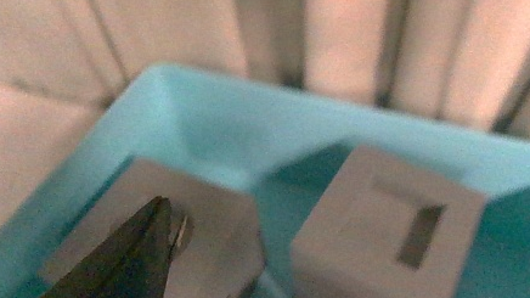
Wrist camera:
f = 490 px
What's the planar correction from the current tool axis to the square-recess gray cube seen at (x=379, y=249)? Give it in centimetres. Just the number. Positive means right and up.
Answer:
(3, -14)
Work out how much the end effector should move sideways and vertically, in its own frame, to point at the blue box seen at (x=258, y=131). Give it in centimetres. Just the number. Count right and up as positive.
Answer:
(-5, -14)
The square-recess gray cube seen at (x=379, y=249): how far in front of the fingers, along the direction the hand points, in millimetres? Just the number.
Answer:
116
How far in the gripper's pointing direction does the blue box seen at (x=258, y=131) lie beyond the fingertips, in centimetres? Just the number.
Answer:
23
